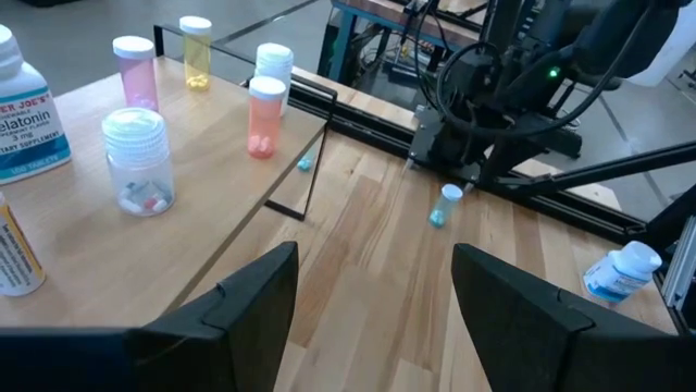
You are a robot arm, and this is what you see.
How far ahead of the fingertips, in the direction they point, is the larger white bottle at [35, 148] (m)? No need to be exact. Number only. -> 0.12
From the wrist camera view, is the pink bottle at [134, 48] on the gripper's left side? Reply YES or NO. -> YES.
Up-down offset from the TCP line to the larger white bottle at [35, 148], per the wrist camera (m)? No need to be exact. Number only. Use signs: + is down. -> -0.01
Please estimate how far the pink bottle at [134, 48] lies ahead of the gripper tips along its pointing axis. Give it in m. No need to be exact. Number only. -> 0.18
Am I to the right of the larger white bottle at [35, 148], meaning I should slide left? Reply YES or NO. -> YES.
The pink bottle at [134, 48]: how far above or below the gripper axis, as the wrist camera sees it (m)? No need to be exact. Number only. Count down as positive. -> -0.07
